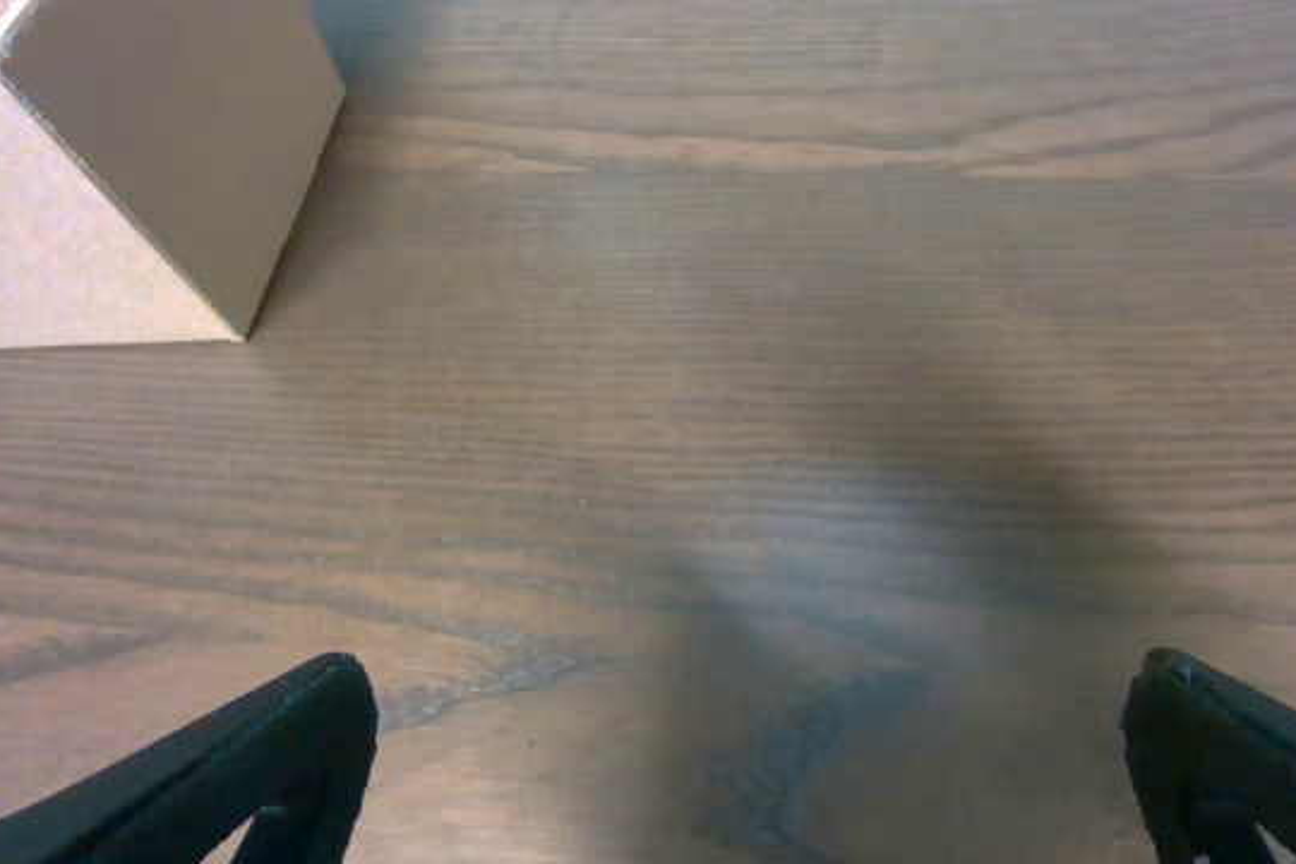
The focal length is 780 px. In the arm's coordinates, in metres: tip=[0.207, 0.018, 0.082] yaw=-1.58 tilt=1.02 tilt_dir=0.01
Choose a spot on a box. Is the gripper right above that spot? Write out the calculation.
Box: at (159, 99)
Going straight down, the gripper lands at: (757, 819)
Error right in the picture ~ -0.163 m
Error up in the picture ~ 0.170 m
Picture right, in the arm's axes = (cos(yaw), sin(yaw)) = (cos(-1.58), sin(-1.58)) = (-0.009, -1.000)
Picture up, in the arm's axes = (-sin(yaw), cos(yaw)) = (1.000, -0.009)
Move = error right * picture right + error up * picture up = -0.163 * (-0.009, -1.000) + 0.170 * (1.000, -0.009) = (0.171, 0.161) m
Target = tip + move = (0.207, 0.018) + (0.171, 0.161) = (0.378, 0.179) m
Distance to move = sqrt(0.171**2 + 0.161**2) = 0.235 m
Lined up (within 0.02 m)? 0.235 >= 0.02, so no
